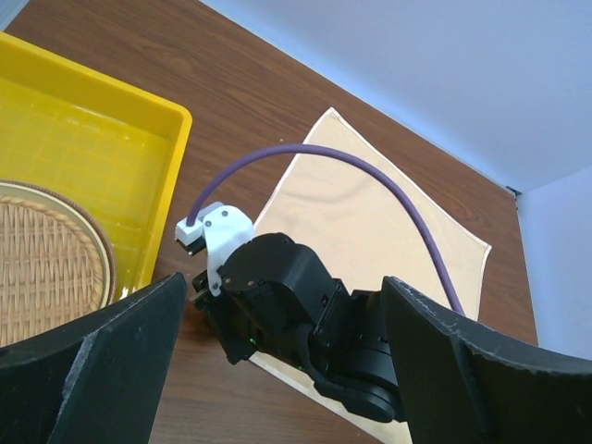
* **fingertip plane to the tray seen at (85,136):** 0.303 m
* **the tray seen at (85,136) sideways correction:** 0.262 m to the left
